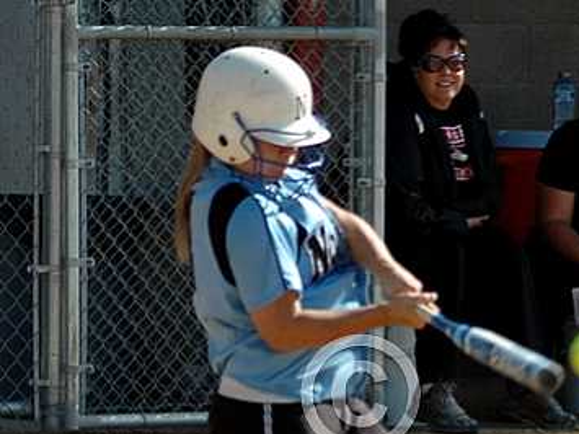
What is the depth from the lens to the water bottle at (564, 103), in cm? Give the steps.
Opposite edges: (563, 71), (563, 124)
Physical size across the view ≈ 27.3 cm
Apparent size = 124 − 71 = 53 px
Focal length ≈ 4160 px
Depth = focal length × physical size ÷ apparent size = 4160 × 27.3 ÷ 53 = 2142.8 cm
